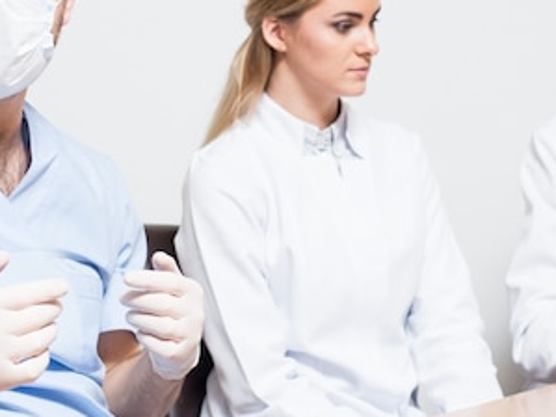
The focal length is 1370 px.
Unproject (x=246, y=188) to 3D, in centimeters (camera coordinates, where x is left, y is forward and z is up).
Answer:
(5, 235, 3)

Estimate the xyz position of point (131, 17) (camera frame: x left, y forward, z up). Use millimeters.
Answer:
(285, 2640, 370)

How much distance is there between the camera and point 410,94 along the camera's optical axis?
10.2 feet

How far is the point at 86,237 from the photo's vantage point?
5.91 ft

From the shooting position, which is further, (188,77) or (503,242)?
(503,242)

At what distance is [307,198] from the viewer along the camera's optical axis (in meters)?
2.42

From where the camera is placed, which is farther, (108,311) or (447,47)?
(447,47)

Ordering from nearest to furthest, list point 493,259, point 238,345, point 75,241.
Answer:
point 75,241 < point 238,345 < point 493,259

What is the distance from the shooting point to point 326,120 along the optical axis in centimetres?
252

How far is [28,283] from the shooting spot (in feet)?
4.59

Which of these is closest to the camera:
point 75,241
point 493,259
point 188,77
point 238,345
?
point 75,241

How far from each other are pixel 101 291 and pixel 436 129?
1485 mm

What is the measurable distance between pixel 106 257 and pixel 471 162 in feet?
5.03

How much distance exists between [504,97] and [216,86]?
805 millimetres

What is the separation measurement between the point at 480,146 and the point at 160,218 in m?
0.87

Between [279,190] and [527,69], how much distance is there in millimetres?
1088

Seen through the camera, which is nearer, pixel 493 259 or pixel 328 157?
pixel 328 157

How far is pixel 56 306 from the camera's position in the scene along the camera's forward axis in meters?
1.44

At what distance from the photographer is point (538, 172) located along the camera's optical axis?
255cm

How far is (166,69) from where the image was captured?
2699 mm

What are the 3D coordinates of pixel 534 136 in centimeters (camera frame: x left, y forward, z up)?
(-48, 257, 13)

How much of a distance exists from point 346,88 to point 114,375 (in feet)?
2.60

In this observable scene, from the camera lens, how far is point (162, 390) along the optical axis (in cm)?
186
